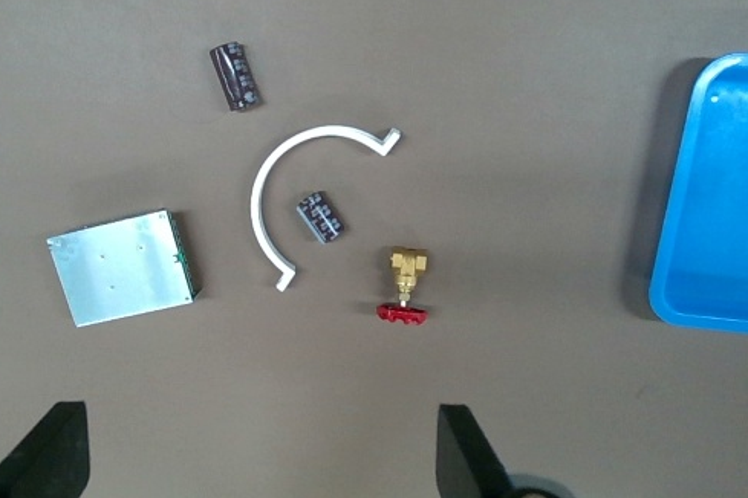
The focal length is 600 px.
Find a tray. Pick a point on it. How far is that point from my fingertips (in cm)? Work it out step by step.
Where the fingertips would meet: at (262, 436), depth ≈ 16.4 cm
Tray: at (718, 275), depth ≈ 60.0 cm
Ahead = object depth - fingertip depth = 60.0 - 16.4 = 43.6 cm
Right of the fingertips ≈ 43.7 cm
Down from the fingertips ≈ 0.2 cm
Total distance = √(ahead² + right² + down²) = √(43.6² + 43.7² + 0.2²) = 61.7 cm
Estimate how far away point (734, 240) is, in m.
0.591
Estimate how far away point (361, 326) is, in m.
0.637
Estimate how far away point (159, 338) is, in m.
0.653
